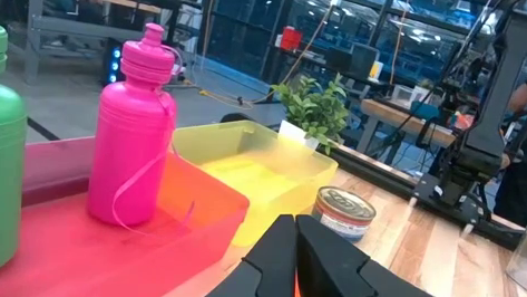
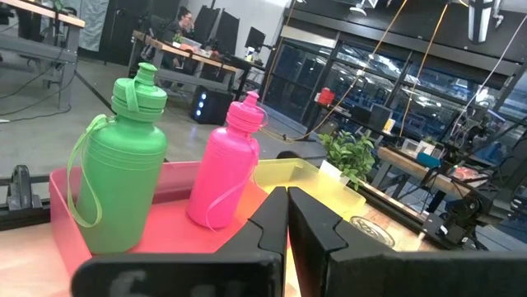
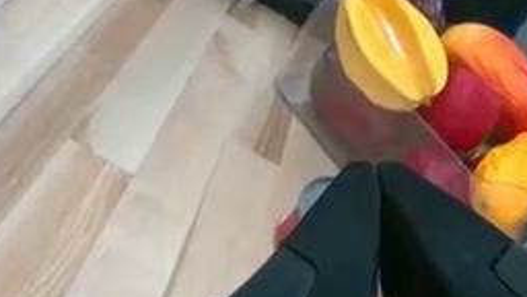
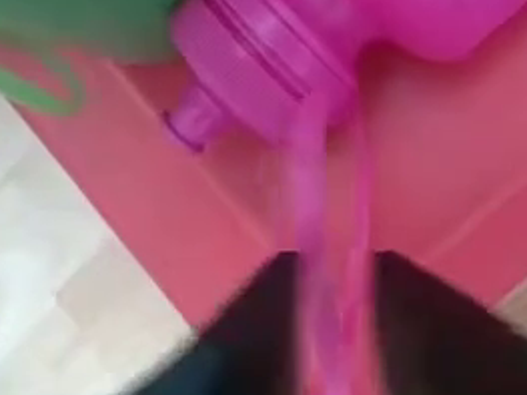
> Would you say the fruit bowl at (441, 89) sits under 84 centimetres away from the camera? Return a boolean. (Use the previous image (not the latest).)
true
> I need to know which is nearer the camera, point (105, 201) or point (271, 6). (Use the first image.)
point (105, 201)
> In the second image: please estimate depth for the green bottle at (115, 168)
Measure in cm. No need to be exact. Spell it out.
twenty-four centimetres
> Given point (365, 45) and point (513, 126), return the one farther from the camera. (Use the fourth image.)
point (513, 126)
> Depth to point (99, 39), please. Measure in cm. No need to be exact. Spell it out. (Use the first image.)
three hundred fifty-one centimetres
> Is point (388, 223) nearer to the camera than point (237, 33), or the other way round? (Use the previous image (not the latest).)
point (388, 223)
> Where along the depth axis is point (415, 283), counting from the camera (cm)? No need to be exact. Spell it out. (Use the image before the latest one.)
eight centimetres
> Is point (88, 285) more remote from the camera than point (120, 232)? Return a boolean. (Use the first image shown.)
false
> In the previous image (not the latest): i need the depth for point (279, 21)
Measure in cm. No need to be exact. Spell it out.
sixty-five centimetres
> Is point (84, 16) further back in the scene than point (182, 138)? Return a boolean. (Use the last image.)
false
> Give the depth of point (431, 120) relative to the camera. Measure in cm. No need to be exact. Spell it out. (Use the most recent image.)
twenty centimetres
